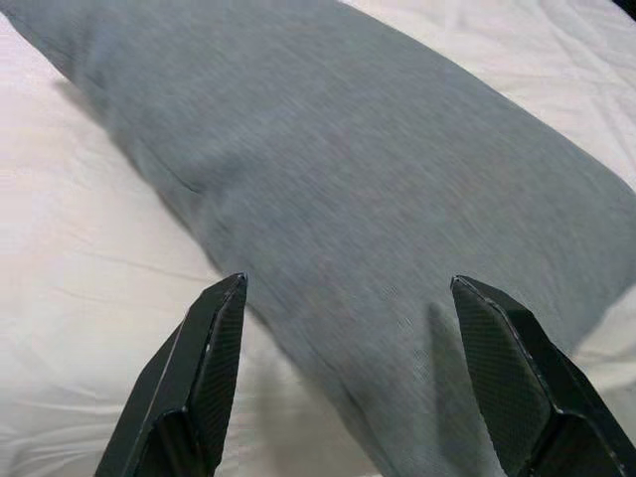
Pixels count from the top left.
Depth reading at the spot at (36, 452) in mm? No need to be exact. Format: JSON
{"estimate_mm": 217}

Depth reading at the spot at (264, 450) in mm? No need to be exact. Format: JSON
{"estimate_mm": 255}

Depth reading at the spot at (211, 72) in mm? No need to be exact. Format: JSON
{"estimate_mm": 202}

